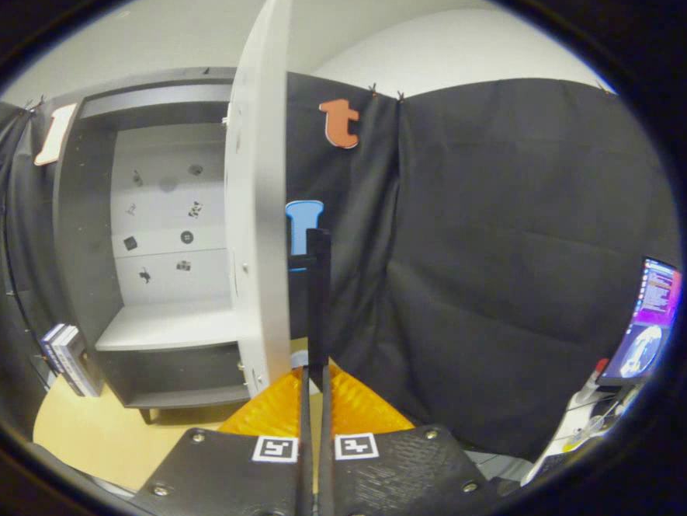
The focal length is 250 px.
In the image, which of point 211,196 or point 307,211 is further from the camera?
point 307,211

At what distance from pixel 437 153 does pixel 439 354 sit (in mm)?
984

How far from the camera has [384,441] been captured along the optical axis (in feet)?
0.205

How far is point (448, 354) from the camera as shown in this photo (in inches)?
37.38

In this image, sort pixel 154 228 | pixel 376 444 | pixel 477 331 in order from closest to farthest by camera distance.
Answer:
pixel 376 444 < pixel 154 228 < pixel 477 331

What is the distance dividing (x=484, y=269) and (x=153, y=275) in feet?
3.495

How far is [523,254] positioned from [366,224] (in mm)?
710

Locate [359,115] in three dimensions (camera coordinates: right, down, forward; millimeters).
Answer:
(99, -815, 1084)

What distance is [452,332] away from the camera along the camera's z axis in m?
0.938

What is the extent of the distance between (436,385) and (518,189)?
987mm

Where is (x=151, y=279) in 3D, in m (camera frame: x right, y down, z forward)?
(-0.527, 0.062, 0.557)

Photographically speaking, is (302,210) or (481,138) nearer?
(481,138)

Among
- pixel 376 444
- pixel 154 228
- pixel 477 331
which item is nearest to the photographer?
pixel 376 444

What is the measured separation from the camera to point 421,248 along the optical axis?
3.578ft

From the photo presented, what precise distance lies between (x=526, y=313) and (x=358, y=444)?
86.9cm

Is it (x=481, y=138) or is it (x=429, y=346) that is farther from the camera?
(x=429, y=346)

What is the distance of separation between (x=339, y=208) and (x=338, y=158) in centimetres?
26.8

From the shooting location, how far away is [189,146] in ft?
1.838

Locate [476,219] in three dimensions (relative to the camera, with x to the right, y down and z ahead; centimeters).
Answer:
(48.8, -16.4, 83.4)

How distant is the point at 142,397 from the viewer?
0.368 meters

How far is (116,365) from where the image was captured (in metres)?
0.345

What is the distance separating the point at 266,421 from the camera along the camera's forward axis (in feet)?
0.250

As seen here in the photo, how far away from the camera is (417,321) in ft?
3.629
